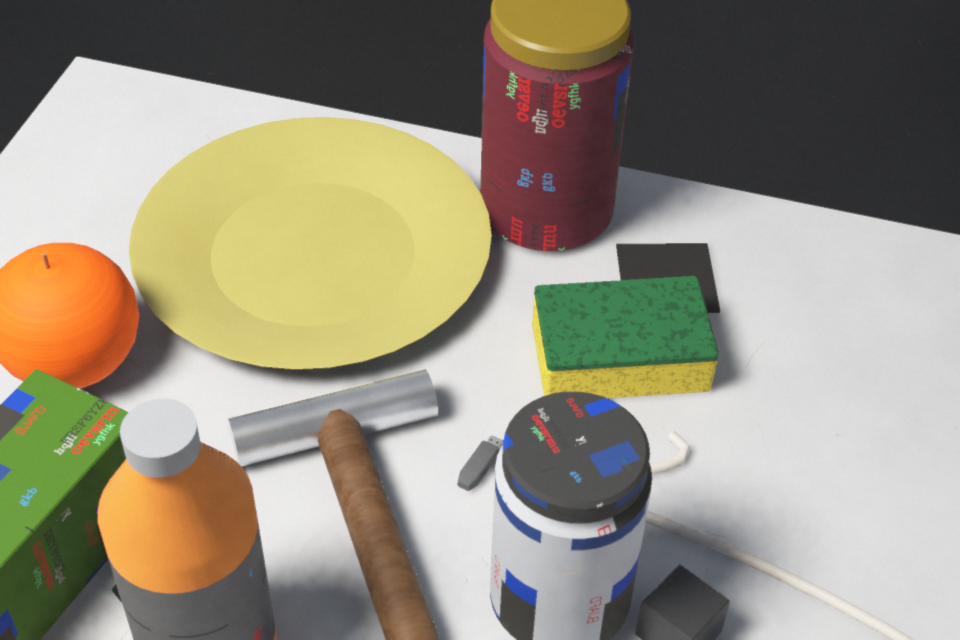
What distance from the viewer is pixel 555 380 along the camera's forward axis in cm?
79.8

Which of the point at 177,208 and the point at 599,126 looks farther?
the point at 177,208

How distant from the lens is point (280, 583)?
73.1 centimetres

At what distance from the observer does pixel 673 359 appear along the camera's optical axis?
0.80 metres

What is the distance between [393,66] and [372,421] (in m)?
1.61

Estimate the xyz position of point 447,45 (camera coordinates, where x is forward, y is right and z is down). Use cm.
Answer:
(236.7, -5.3, -44.6)

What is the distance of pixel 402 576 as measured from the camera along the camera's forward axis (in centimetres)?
70.6

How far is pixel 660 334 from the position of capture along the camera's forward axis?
0.81 metres

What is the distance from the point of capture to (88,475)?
69.0 centimetres

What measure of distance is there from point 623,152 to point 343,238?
1.35 metres

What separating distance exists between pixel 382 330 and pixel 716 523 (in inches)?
8.54

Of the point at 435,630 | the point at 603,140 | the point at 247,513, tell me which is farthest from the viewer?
the point at 603,140

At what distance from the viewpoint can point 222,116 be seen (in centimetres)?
97.6

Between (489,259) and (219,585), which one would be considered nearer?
(219,585)

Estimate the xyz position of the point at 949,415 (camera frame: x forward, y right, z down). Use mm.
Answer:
(813, 262, 53)

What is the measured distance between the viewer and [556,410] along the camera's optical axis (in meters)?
0.65

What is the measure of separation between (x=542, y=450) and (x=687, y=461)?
177 mm
